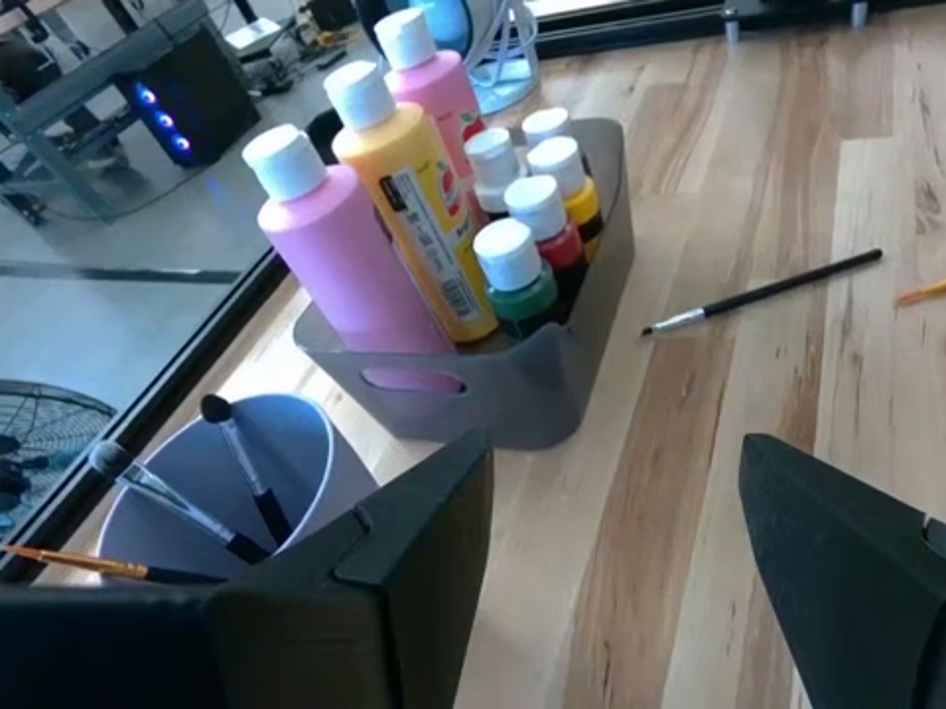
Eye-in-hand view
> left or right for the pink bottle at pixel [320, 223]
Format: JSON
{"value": "left"}
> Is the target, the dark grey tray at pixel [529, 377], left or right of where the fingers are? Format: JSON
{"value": "left"}
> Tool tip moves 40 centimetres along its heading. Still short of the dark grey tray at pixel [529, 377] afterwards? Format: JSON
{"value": false}
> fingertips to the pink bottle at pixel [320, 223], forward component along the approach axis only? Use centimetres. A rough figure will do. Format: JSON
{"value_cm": 18}
